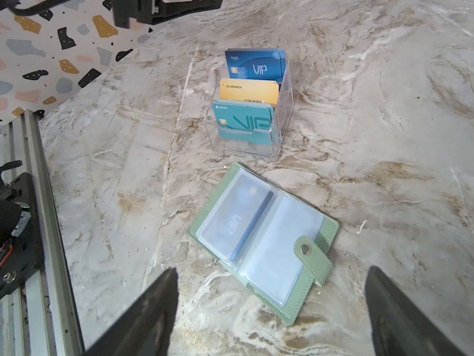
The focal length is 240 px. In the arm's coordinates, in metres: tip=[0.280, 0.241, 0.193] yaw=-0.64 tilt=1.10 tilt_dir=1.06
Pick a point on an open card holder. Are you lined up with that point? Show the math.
Open card holder: at (261, 235)
Spot straight below the gripper: (314, 307)
Gap right in the picture ≈ -0.051 m
Gap up in the picture ≈ 0.064 m
Picture right, in the arm's axes = (cos(yaw), sin(yaw)) = (cos(-0.64), sin(-0.64)) = (0.802, -0.597)
Picture up, in the arm's axes = (-sin(yaw), cos(yaw)) = (0.597, 0.802)
Move = gap right × picture right + gap up × picture up = -0.051 × (0.802, -0.597) + 0.064 × (0.597, 0.802) = (-0.003, 0.082) m
Goal = tip + move = (0.280, 0.241) + (-0.003, 0.082) = (0.277, 0.323) m
Distance to move = √((-0.003)² + 0.082²) = 0.082 m
Lined up (within 0.02 m)? 0.082 ≥ 0.02, so no
